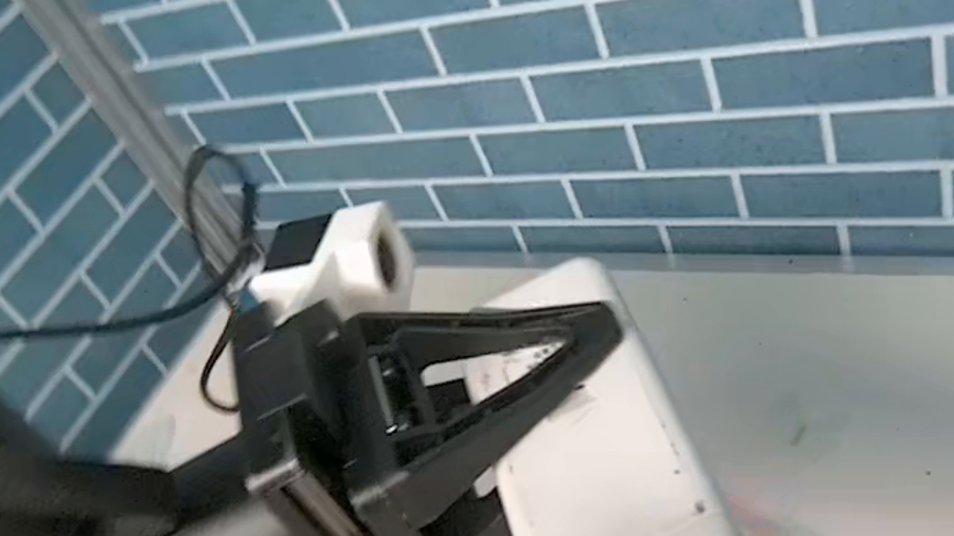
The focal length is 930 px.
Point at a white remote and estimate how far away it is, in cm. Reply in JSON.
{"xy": [630, 529], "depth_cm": 23.5}
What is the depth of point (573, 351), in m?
0.268
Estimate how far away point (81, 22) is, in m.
0.738
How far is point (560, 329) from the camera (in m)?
0.276
